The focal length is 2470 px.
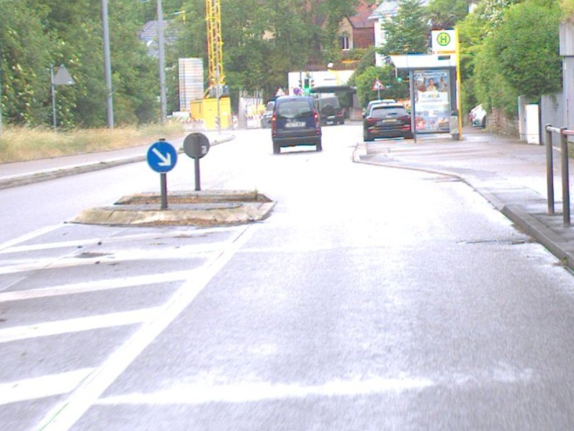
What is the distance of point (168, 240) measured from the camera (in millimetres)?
26889

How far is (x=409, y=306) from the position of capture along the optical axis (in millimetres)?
18092

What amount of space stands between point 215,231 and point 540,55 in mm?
40754

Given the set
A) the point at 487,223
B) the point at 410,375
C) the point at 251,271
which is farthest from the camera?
the point at 487,223

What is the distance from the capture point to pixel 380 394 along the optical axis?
42.5 ft

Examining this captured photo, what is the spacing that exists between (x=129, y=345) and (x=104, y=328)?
1173 mm

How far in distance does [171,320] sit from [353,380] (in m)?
3.87

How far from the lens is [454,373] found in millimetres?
13858

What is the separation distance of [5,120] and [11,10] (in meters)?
5.75

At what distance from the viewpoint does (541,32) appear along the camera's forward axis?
6830cm

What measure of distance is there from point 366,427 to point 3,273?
10816mm

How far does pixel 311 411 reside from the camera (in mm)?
12359

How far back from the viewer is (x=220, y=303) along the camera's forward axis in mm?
18746

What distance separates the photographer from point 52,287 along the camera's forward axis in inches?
795

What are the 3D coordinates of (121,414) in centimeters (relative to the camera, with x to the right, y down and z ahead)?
(-80, 96, 1213)

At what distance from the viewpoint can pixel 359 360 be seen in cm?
1453

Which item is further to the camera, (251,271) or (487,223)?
(487,223)

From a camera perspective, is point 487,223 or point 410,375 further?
point 487,223

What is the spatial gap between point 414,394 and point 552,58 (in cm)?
5590

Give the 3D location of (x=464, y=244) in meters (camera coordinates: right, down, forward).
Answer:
(1.87, 0.31, 26.07)

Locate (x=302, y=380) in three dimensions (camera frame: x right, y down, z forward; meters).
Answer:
(0.08, 0.90, 13.61)

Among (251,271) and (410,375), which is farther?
(251,271)

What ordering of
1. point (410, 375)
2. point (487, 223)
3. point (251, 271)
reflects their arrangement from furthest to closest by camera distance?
point (487, 223), point (251, 271), point (410, 375)
